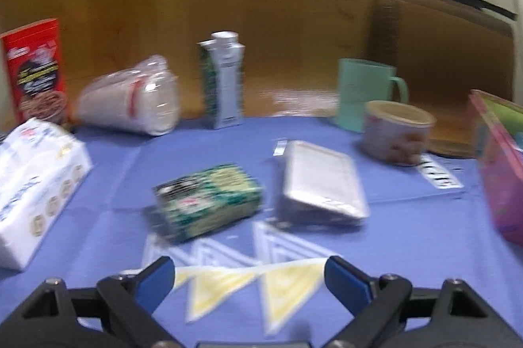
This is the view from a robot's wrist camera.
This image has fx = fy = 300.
(1) Give an estimate of the overall length of the green patterned box at (198, 203). Answer in inches. Number only.
Solution: 3.0
(2) From the camera's point of view, which is nearer: the green patterned box at (198, 203) or the red cereal box at (31, 47)?
Solution: green patterned box
(3) How far does the white tissue pack at (9, 204) lie from the point of view of this shot (inches)? Number only.
Solution: 6.6
